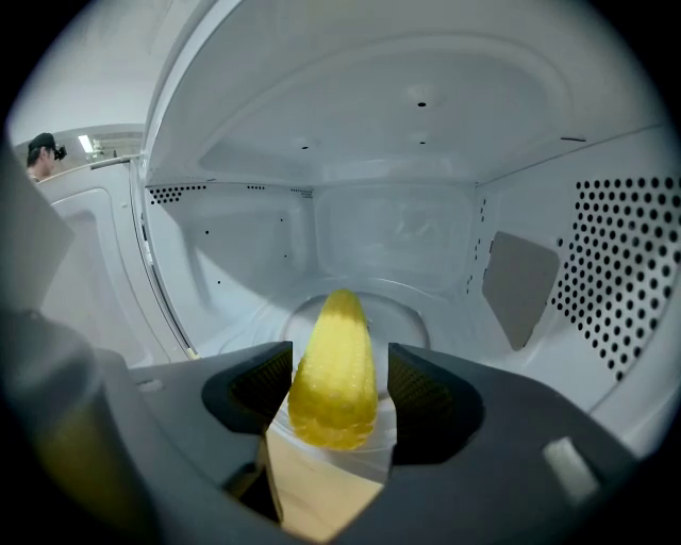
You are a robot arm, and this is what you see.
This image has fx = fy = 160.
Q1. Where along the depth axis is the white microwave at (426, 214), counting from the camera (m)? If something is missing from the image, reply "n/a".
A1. From the viewpoint of this photo, the white microwave at (426, 214) is 0.220 meters away.

